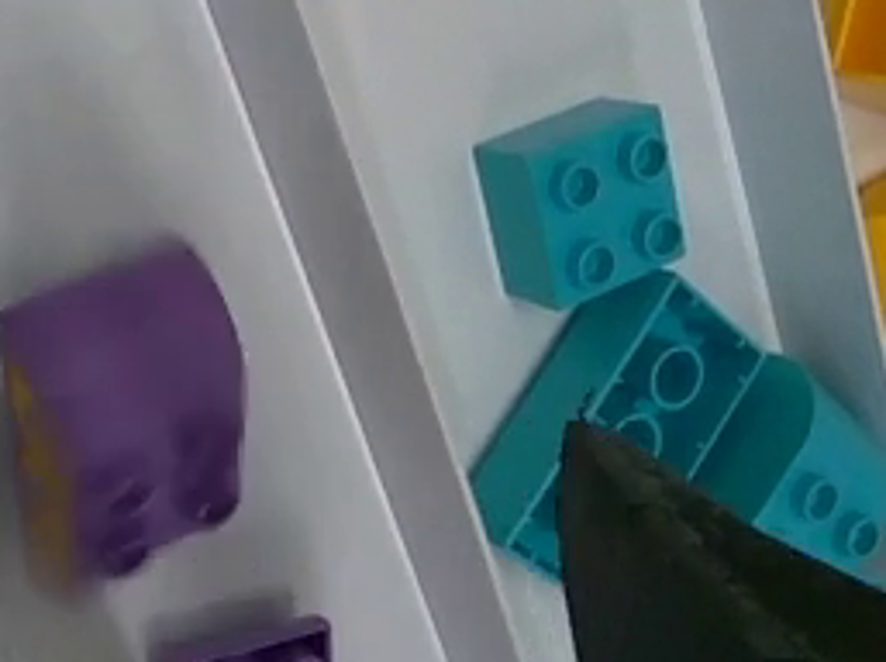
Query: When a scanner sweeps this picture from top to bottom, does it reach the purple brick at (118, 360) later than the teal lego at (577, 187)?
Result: yes
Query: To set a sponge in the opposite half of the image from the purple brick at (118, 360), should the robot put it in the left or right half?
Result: right
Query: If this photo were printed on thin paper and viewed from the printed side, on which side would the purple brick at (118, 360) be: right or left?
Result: left
